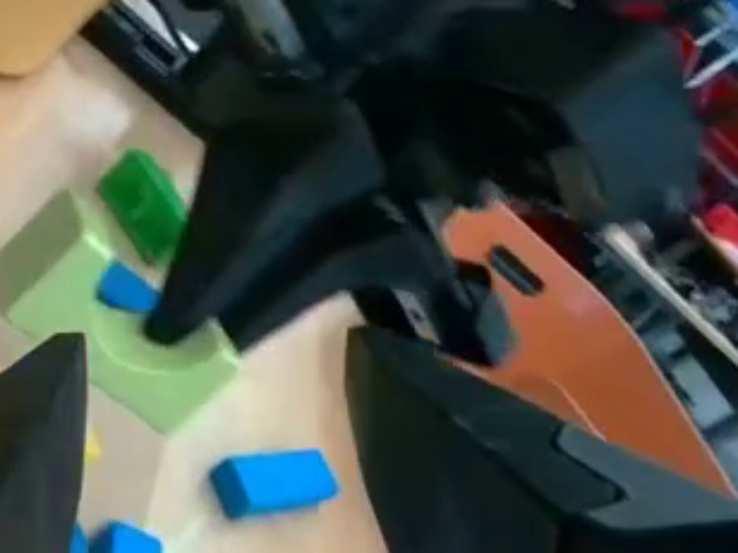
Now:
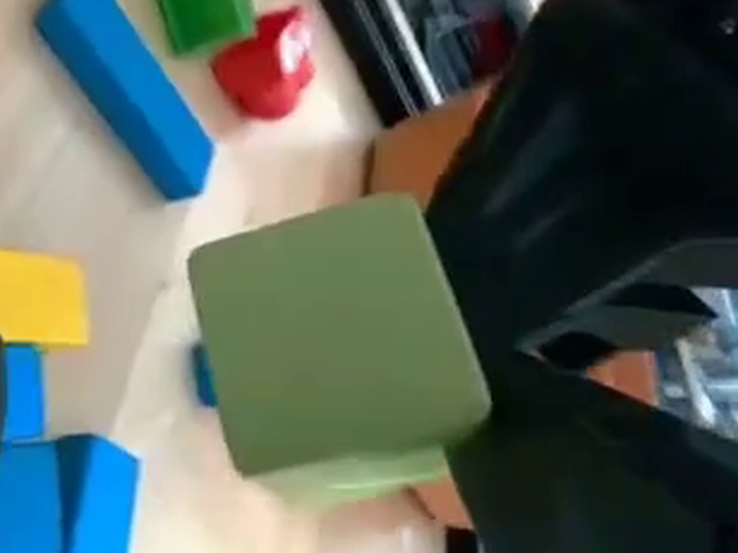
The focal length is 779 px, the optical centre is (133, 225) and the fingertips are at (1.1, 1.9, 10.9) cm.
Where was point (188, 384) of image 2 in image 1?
[208, 503]
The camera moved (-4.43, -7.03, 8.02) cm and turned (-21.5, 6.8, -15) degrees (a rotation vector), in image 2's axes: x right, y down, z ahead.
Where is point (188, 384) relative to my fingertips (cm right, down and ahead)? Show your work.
In image 1: (208, 503)
Lens distortion: small
With the camera's turn undone = (208, 503) rotated by (21.5, -6.8, 15) degrees = (81, 200)
Disparity in y = 200 - 384 = -184 px
Pixels from centre = 200 - 225 = -25 px
Depth = (focal length * move down - pixels from centre * move ahead) / disparity = (779 * (-7.03) - (-25) * 8.02) / (-184) = (-5476.37 - (-200.5)) / (-184) = -5275.87 / (-184) = 28.7 cm
Right of the camera = (x - centre x) * depth / focal length = (188 - 133) * 28.7 / 779 = 2.0 cm
Down from the camera = (y - centre y) * depth / focal length = (384 - 225) * 28.7 / 779 = 5.9 cm
From the fingertips = (right, down, depth) - fingertips = (2.0, 5.9, 28.7) - (1.1, 1.9, 10.9) = (0.9, 4.0, 17.8) cm
Between the fingers? no
